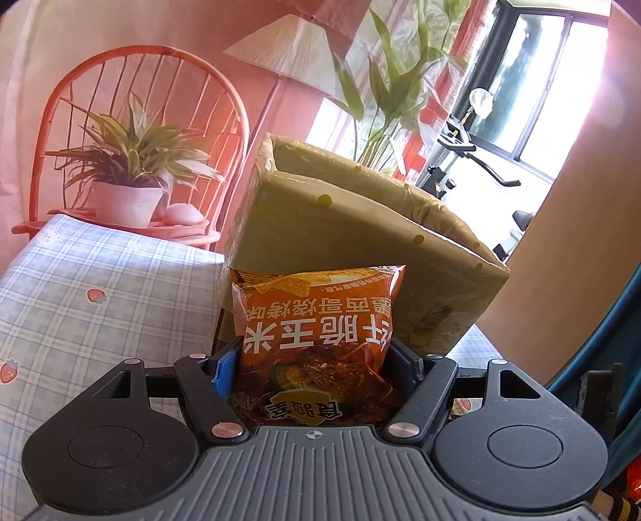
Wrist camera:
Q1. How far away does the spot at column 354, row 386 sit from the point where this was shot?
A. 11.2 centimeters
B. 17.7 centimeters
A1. A. 11.2 centimeters

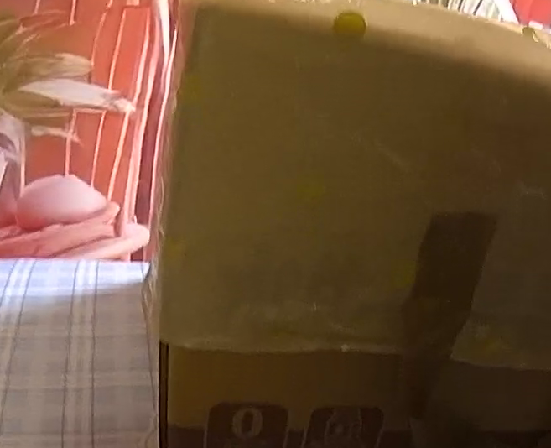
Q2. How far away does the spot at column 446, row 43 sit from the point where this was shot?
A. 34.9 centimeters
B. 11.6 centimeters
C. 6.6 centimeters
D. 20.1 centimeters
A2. D. 20.1 centimeters

